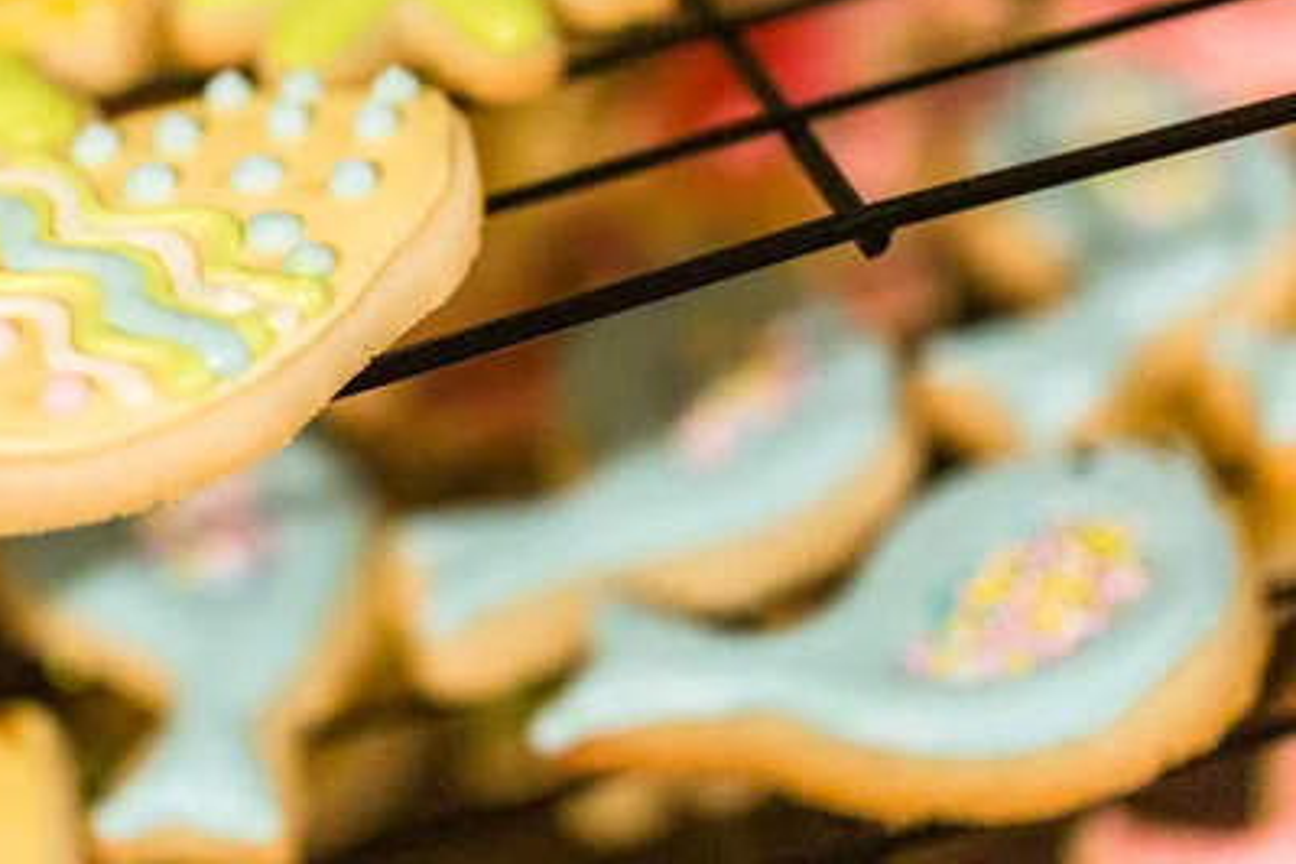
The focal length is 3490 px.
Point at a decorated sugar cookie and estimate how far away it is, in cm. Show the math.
Pixel: (959, 657)
Opposite edges: (544, 748), (1258, 592)
Apparent size = sqrt((1258 - 544)**2 + (748 - 592)**2) = 731 px
Physical size ~ 8.3 cm
Distance from the camera = focal length * physical size / apparent size = 3490 * 8.3 / 731 = 39.6 cm
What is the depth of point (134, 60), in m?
0.399
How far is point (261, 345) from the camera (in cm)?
33.8
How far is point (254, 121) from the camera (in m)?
0.365
